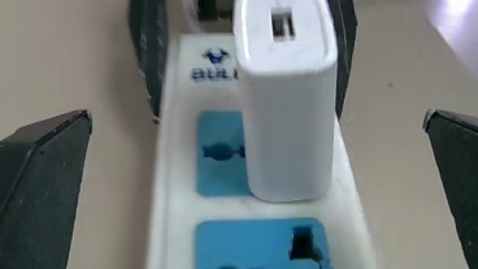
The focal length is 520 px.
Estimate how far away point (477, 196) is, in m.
0.085
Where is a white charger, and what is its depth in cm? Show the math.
Position in the image: (282, 26)
Opposite edges: (241, 94), (335, 85)
Size in pixels = sqrt((335 - 241)**2 + (94 - 85)**2) = 94 px
Real size ~ 2.2 cm
Depth = focal length * real size / size in pixels = 520 * 2.2 / 94 = 12.2 cm
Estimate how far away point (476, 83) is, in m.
0.216
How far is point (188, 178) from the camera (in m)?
0.144
